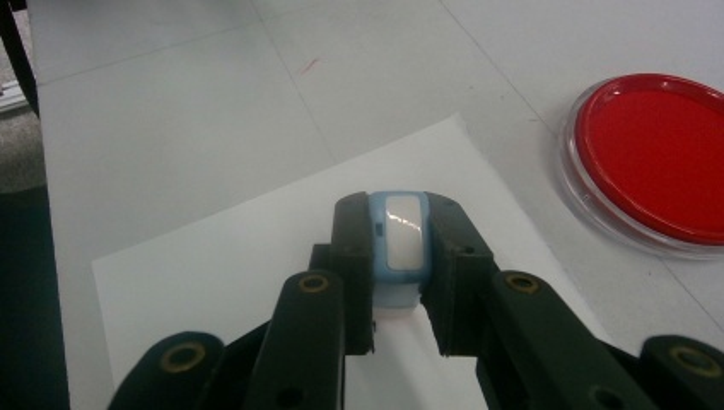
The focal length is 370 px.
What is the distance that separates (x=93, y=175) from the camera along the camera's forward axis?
5.79 inches

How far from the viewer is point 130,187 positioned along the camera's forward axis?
145 mm

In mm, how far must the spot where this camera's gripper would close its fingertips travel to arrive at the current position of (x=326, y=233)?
34

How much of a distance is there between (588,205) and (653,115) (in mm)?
48

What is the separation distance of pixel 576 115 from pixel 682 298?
77 millimetres

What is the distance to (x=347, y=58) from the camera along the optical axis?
0.18 meters

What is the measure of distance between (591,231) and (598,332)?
37 mm

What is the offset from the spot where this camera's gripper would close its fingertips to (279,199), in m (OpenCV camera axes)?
(-0.041, -0.011, 0.032)

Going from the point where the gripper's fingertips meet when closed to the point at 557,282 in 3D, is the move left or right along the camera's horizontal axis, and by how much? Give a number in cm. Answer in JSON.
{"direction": "right", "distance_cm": 6.1}

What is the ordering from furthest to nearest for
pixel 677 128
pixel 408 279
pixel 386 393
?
pixel 677 128
pixel 386 393
pixel 408 279

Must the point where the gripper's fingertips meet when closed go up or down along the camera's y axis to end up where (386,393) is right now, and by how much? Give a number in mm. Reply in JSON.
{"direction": "down", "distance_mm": 50}

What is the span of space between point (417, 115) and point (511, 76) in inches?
2.05

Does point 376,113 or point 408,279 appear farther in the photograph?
point 376,113

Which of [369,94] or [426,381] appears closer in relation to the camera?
[426,381]

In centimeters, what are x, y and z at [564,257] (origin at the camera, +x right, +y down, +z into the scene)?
(7.5, 1.9, 13.5)

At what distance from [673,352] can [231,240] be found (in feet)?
0.41

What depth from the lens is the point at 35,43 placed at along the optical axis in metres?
0.18

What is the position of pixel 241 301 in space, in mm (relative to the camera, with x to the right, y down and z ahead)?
(-41, 33, 127)

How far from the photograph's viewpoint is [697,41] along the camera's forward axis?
185 mm

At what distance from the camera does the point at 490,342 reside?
7.1 cm

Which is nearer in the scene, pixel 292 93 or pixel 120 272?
pixel 120 272

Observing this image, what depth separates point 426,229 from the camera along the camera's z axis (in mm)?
89

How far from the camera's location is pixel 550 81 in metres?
0.17

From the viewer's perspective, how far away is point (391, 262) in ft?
0.28

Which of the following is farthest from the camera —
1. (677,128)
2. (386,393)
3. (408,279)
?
(677,128)

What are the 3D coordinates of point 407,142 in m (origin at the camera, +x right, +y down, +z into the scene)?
(0.020, -0.027, 0.156)

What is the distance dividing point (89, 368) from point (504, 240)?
146 millimetres
